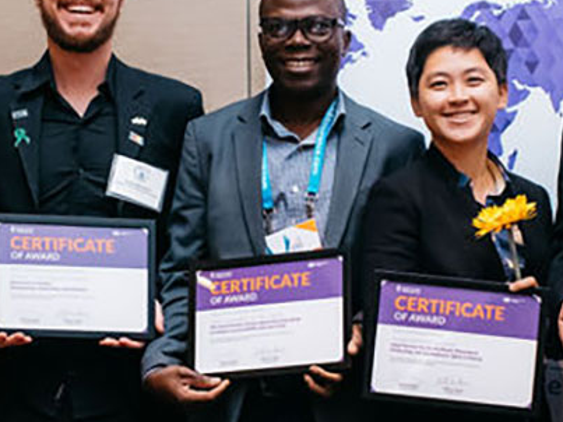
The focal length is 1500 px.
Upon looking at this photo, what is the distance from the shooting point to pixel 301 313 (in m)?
2.86

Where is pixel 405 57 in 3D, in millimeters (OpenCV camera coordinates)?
(318, -390, 3843)

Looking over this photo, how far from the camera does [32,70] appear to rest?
10.6 feet

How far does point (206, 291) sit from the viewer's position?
115 inches

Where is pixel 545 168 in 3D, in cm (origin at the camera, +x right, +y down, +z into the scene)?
(66, -11, 374)

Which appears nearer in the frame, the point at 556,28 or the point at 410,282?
the point at 410,282

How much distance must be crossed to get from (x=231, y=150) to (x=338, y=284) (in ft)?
1.41

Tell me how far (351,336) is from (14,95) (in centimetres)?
90

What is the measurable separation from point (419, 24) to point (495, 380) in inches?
52.3

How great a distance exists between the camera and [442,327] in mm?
2774

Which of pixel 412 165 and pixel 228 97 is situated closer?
pixel 412 165

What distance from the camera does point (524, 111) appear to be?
147 inches

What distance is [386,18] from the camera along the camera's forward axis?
3853 millimetres

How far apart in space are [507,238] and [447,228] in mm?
127

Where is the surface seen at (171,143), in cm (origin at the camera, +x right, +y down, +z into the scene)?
(-24, -14, 322)

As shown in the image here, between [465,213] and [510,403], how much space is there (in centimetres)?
39

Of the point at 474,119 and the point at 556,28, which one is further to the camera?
the point at 556,28

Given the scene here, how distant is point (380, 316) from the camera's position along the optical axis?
2784mm

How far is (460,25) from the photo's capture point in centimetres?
307

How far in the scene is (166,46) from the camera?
4.07m

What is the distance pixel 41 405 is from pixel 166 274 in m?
0.38
